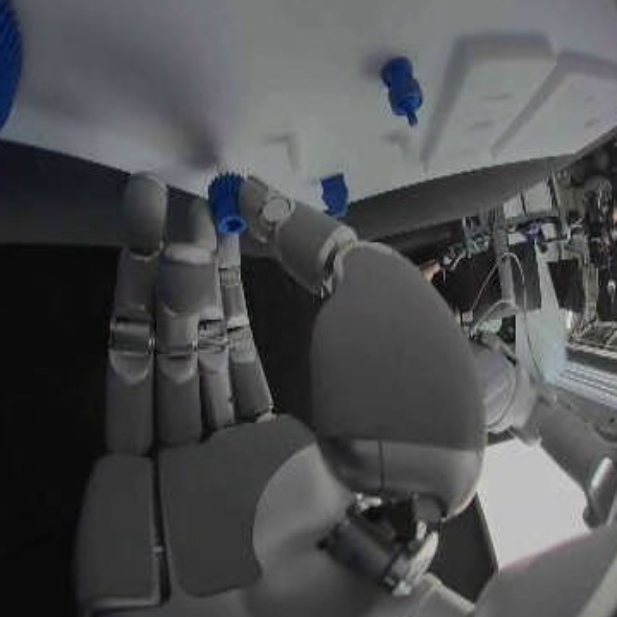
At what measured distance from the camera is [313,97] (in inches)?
3.25

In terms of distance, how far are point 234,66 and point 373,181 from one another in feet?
0.525

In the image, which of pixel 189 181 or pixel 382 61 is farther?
pixel 189 181

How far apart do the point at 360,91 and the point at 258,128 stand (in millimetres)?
49

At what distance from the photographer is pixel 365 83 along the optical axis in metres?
0.079

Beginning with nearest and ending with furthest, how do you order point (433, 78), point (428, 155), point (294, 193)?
point (433, 78), point (428, 155), point (294, 193)

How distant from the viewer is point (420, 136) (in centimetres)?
12.7

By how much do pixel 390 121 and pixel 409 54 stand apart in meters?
0.044

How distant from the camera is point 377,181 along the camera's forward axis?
0.194 m

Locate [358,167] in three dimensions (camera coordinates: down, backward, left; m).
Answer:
(-0.084, -0.161, -0.040)

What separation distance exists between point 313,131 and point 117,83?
0.304 feet

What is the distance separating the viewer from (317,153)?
0.130 meters

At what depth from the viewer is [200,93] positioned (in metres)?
0.064

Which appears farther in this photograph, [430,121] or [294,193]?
[294,193]

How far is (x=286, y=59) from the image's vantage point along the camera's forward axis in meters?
0.061

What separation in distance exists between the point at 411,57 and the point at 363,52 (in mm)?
22

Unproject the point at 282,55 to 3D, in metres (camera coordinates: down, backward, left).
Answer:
(-0.068, -0.059, 0.006)

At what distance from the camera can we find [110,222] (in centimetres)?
14.1

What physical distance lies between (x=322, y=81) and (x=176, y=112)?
6.0 centimetres

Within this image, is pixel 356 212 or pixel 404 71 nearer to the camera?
pixel 404 71

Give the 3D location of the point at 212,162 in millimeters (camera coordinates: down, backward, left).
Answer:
(-65, -109, 52)

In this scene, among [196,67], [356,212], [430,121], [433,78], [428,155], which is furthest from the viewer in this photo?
[356,212]

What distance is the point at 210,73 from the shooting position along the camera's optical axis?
5.7cm
